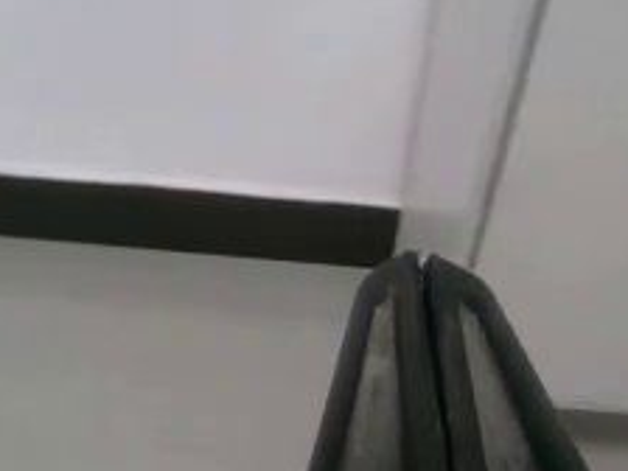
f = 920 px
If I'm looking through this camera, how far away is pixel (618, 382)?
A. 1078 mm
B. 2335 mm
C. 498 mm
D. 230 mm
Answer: C
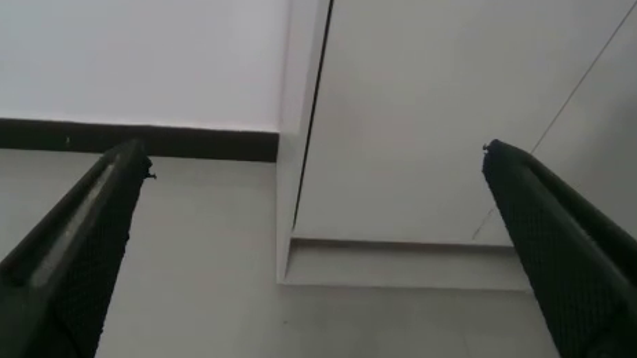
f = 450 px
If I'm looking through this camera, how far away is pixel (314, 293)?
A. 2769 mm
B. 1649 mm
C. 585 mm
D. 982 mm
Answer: C
